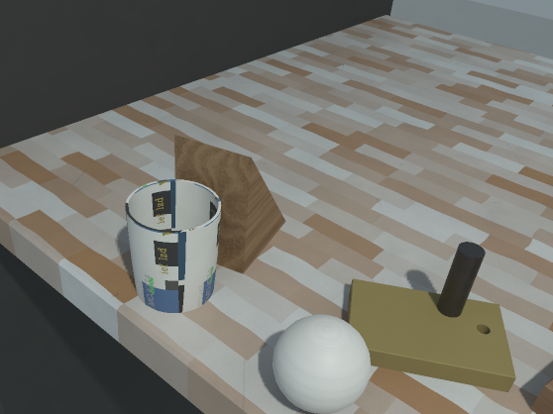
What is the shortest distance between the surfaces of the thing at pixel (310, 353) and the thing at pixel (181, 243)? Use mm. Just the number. 56
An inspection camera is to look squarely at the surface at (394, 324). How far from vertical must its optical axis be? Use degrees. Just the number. 0
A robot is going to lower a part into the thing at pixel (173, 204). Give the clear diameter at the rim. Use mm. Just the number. 45
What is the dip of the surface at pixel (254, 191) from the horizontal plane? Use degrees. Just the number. 90
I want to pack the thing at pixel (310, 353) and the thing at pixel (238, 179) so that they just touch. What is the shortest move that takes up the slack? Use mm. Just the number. 68
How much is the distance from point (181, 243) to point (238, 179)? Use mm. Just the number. 48
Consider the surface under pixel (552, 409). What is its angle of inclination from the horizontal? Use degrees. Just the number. 90
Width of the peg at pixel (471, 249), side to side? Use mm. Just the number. 13
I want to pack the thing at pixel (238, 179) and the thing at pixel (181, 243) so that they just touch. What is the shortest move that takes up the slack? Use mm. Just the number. 4
